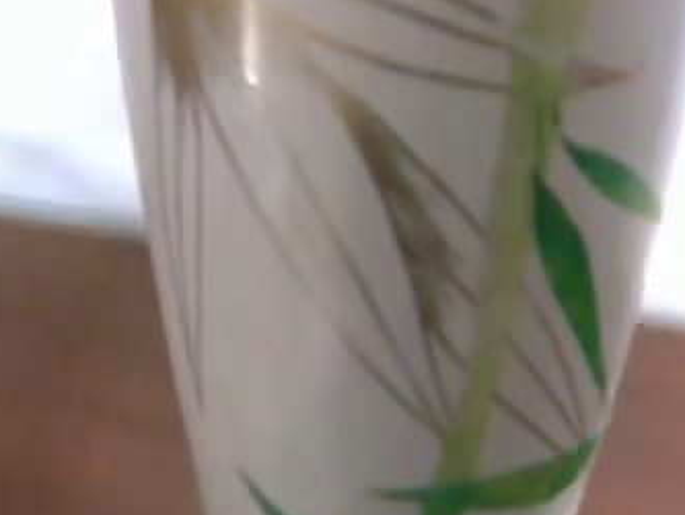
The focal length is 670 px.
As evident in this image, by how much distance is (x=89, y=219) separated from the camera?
0.423m

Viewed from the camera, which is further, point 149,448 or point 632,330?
point 149,448

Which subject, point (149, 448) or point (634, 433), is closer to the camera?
point (634, 433)

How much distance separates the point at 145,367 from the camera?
0.356 meters

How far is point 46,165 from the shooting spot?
1.362 feet

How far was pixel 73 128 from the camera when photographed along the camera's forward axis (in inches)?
14.56

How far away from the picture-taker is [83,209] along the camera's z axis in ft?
1.407

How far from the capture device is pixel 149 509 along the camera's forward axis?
313mm

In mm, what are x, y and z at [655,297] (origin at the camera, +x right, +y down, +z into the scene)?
(151, 19, 313)

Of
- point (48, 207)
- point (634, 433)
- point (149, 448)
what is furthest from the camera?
point (48, 207)

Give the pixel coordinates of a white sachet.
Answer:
(402, 281)

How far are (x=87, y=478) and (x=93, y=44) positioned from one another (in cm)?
20.5

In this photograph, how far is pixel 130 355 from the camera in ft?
1.189

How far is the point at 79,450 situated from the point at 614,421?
0.260 meters

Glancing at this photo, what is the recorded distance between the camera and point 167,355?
0.357 m

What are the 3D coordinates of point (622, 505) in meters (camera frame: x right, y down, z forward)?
(0.119, 0.105, 0.271)

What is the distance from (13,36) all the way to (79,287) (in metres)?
0.140

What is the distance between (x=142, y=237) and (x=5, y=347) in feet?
0.320
